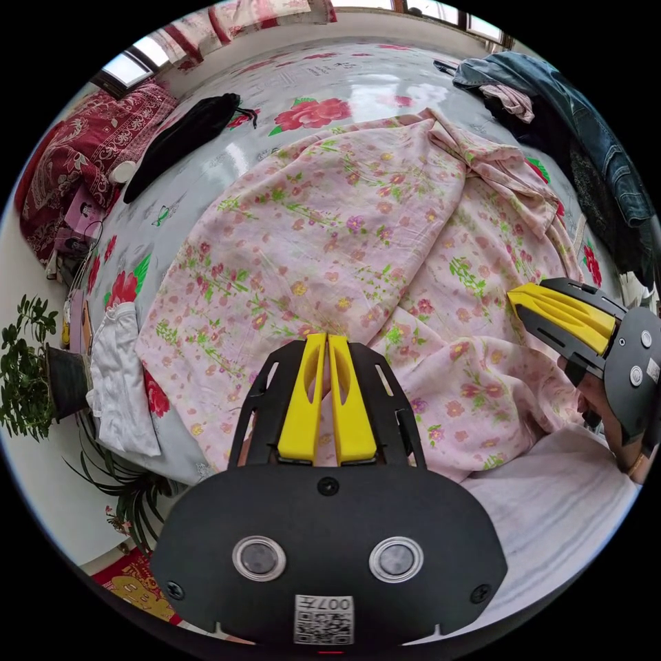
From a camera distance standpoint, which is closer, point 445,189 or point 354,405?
point 354,405

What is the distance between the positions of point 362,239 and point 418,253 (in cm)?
5.8

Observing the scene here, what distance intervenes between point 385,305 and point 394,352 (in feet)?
0.143

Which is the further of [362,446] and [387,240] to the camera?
[387,240]

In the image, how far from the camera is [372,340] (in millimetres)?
176

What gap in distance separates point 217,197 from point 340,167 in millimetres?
193

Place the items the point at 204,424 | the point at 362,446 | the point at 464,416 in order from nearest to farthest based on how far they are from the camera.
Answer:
the point at 362,446 → the point at 464,416 → the point at 204,424

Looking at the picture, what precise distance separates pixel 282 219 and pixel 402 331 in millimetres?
179

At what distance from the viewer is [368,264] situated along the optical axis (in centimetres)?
18.1

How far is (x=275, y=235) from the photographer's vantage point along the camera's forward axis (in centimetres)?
19.6

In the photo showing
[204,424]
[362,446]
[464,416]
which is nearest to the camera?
[362,446]

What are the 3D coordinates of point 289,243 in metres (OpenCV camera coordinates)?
(-0.046, -0.101, 0.193)

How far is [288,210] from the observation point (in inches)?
7.66

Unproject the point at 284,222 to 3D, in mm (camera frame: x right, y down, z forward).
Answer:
(-54, -130, 195)

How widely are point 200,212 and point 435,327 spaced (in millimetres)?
364

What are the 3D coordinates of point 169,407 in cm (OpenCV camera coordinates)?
(-24.8, 10.9, 22.0)

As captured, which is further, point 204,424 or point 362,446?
point 204,424

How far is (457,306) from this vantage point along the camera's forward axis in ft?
0.556

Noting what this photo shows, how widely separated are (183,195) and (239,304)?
29.0cm

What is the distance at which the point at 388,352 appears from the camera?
0.169 meters

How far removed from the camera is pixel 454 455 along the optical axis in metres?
0.144

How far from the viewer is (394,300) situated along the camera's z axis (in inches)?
6.79

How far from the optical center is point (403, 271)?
173mm
